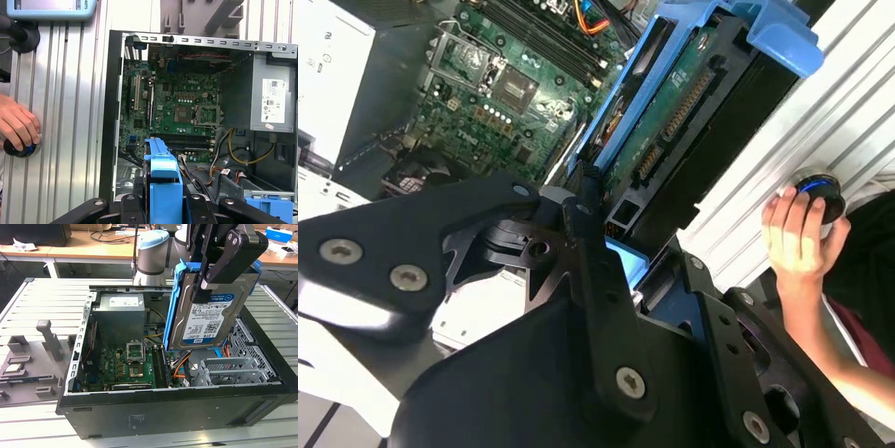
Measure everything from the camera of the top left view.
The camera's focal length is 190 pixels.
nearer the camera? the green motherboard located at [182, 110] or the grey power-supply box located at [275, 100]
The grey power-supply box.

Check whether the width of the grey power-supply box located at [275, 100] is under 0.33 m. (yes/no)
Yes.

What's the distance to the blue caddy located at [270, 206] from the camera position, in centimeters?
31 cm.

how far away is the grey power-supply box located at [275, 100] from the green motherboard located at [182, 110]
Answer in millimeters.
197 mm.

